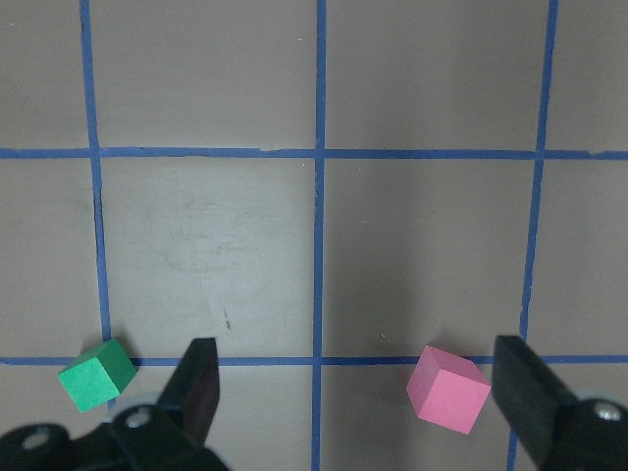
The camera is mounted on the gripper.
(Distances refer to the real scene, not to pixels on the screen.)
Give an estimate of the distance between the point at x=33, y=301 and the point at x=413, y=119.
about 462 millimetres

For this image, determine the depth of the point at x=387, y=76.
about 479 millimetres

Along the viewing direction, how far away is the point at x=219, y=74?
about 474 millimetres

Tell me if the point at x=435, y=131 is beyond 300 millimetres from the camera.
yes

Tell me the distance between the point at x=539, y=57 and the point at x=219, y=74.
about 334 millimetres

How far away does the point at x=33, y=301 sit from the point where this was shot?
about 509 millimetres

